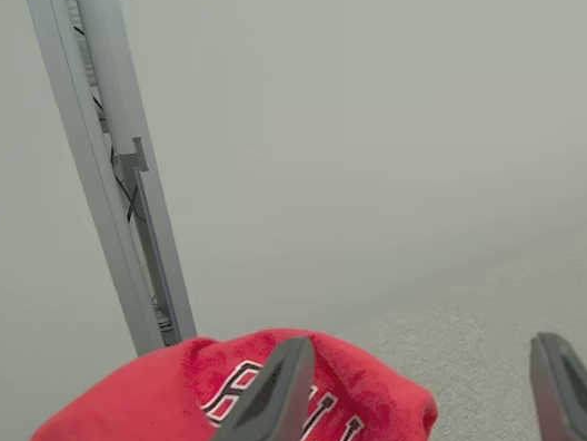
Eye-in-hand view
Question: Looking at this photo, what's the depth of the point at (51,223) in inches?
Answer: About 23.5 in.

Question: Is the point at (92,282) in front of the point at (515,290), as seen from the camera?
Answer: No.

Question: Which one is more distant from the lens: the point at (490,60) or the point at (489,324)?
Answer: The point at (490,60).

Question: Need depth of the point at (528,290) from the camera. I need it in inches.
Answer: About 16.3 in.

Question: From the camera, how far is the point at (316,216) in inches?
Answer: About 29.0 in.

